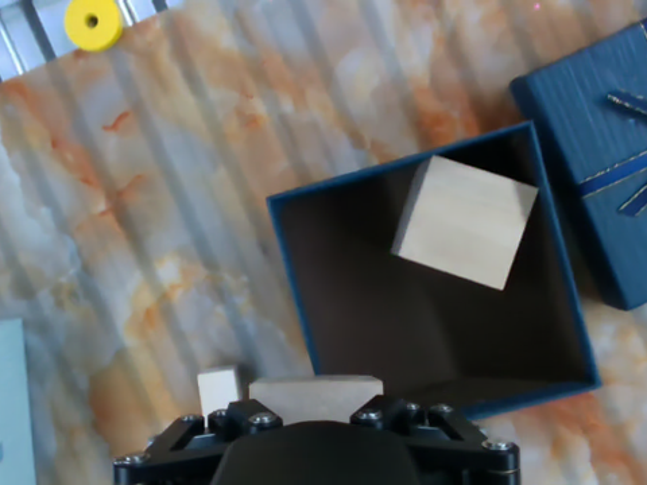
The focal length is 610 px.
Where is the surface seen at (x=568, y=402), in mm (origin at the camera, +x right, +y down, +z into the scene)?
(160, 104, 399)

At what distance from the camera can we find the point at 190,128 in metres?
0.397

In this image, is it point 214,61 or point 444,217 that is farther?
point 214,61

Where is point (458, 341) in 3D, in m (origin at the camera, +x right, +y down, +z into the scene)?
(0.088, 0.065, 0.397)

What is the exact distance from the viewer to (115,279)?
15.96 inches

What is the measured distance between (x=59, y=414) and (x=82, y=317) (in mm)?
69

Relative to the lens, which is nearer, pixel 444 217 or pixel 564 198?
pixel 444 217

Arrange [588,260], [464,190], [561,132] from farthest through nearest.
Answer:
[588,260], [561,132], [464,190]

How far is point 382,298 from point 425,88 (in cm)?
13.7

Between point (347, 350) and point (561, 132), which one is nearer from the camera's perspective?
point (561, 132)

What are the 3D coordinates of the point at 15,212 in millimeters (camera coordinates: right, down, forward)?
(-205, -20, 405)

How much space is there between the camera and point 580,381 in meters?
0.335

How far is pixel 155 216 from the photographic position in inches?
15.82

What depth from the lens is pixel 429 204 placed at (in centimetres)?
33.4

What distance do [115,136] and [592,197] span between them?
0.299 metres

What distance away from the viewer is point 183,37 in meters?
0.394

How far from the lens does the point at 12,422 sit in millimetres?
385

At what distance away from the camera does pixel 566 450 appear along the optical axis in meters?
0.400

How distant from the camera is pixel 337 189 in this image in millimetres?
393

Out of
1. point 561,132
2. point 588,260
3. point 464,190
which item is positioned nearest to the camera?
point 464,190

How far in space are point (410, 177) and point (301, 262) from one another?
89mm

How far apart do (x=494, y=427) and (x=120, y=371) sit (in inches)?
9.90

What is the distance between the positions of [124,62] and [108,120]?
0.039 m
